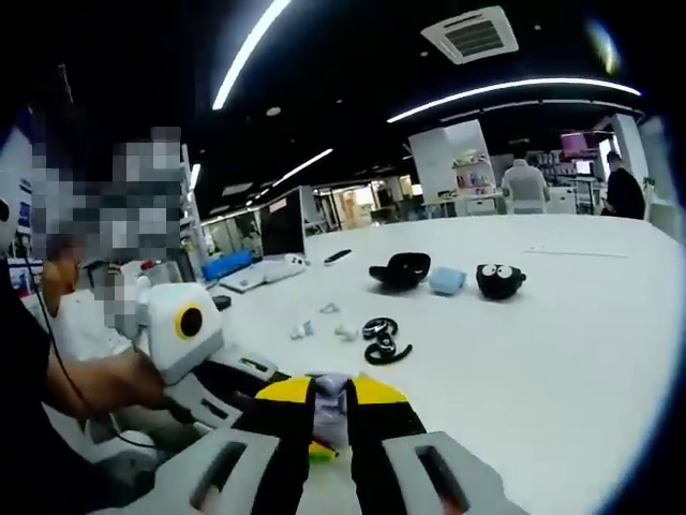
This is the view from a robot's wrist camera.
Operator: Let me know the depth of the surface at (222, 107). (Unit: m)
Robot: 1.99 m
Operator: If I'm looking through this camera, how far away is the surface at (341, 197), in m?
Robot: 5.54 m
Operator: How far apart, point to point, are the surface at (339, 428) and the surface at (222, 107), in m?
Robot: 3.15 m
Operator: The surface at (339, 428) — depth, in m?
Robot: 0.13 m
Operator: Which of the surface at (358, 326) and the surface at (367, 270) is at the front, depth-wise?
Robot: the surface at (358, 326)
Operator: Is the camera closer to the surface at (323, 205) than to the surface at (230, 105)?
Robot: no
